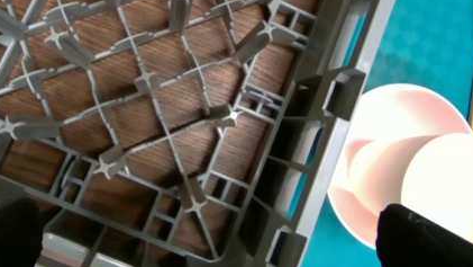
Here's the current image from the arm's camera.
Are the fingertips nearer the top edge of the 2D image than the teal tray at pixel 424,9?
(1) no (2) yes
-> (1)
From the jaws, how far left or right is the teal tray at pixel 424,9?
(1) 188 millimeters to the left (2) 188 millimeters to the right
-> (2)
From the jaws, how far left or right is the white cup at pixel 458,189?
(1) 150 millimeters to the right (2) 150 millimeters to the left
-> (1)
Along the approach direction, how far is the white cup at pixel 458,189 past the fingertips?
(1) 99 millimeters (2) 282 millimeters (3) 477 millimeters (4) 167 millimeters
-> (1)
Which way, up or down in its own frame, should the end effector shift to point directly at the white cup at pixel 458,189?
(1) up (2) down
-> (2)
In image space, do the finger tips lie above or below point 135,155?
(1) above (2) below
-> (2)
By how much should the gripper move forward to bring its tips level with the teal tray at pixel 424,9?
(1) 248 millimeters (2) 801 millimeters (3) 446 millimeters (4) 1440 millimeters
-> (1)
